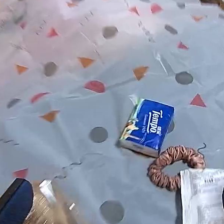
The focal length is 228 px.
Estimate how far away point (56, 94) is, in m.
0.40
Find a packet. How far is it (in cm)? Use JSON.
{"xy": [206, 200], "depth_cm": 23.7}
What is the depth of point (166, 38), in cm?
43.9
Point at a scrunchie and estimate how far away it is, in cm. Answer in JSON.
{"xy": [175, 167], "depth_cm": 29.4}
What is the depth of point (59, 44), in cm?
44.4
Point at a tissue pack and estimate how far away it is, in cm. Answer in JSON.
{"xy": [148, 128], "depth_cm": 30.3}
